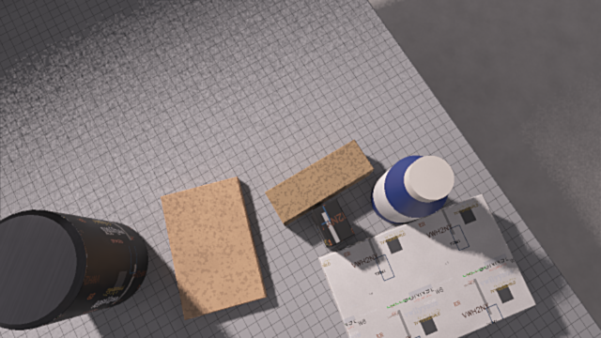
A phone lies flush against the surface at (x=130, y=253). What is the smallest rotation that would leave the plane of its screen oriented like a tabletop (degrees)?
90°
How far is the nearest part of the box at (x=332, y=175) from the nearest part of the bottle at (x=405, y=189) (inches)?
0.4 in
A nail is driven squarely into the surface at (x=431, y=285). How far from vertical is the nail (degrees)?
0°
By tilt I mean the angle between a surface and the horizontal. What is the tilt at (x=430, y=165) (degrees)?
0°
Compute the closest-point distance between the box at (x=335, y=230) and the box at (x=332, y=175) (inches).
0.2 in
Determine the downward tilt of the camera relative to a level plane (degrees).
78°
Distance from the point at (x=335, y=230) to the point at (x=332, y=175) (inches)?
2.4 in
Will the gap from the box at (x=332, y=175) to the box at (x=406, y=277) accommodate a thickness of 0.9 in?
yes
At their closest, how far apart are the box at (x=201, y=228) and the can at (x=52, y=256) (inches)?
0.9 in
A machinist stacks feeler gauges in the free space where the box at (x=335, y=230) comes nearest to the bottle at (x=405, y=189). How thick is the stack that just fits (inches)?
1.4 in
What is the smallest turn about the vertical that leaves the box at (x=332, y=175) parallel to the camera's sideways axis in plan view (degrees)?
31°
